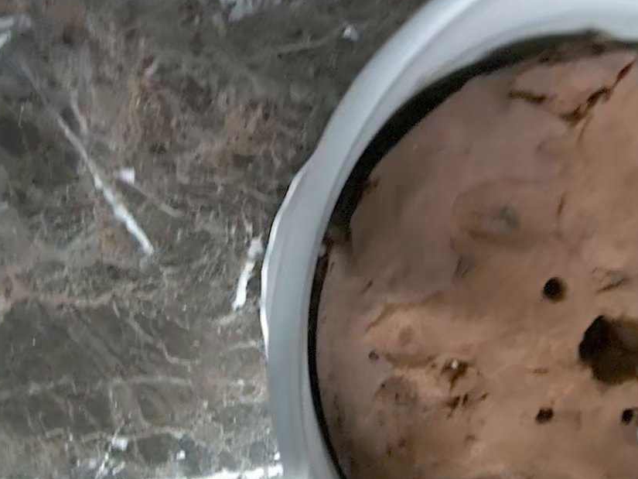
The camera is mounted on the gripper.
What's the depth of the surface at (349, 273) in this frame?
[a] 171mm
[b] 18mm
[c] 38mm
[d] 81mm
a
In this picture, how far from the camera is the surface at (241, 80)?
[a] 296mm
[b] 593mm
a
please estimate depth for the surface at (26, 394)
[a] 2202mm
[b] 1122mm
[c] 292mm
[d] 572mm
c
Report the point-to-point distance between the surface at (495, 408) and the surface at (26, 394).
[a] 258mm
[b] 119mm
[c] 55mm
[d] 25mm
a
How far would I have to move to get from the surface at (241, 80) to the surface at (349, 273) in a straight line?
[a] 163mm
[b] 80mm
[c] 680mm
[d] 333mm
a
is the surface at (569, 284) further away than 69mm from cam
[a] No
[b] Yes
b
